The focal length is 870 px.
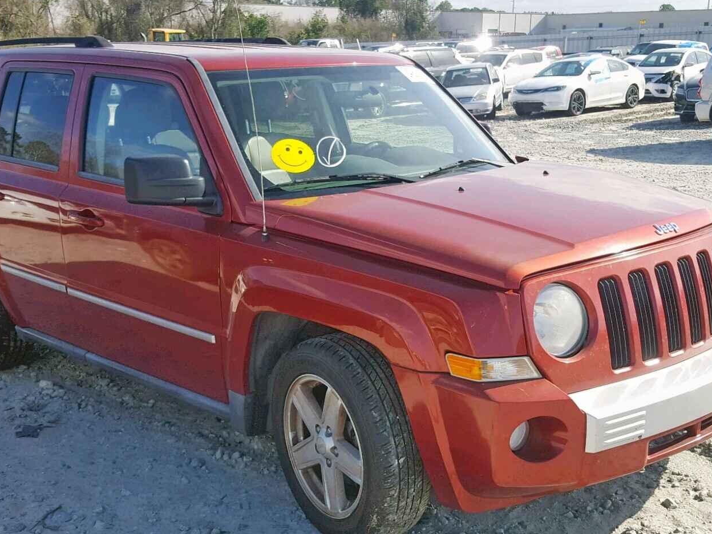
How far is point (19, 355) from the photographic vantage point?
5713 millimetres

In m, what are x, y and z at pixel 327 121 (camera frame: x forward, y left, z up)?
(4.18, 0.14, 0.69)

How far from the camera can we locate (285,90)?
4.22 meters

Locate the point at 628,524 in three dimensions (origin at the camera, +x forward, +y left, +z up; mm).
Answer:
(3682, -1149, -1087)

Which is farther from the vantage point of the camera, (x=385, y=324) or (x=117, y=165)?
(x=117, y=165)

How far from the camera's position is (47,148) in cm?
476

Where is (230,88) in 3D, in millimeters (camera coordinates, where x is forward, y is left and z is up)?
(4043, 579, 827)

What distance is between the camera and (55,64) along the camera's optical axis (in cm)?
479

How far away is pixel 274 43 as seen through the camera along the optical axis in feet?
18.4

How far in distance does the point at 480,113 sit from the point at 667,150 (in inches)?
310

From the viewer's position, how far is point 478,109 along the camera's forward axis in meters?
23.0

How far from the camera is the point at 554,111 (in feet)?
78.8

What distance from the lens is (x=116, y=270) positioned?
434 centimetres

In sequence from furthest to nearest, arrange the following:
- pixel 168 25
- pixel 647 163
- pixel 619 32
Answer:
pixel 619 32 → pixel 168 25 → pixel 647 163

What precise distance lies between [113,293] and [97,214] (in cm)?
41

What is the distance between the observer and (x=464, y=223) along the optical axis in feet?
11.0

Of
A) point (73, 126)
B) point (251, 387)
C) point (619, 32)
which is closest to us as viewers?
point (251, 387)

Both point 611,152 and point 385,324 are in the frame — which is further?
point 611,152

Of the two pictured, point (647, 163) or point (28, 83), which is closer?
point (28, 83)

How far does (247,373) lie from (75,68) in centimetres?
199

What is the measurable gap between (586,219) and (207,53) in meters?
2.03

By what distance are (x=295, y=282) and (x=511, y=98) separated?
21.6 meters

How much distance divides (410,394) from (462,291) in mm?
422
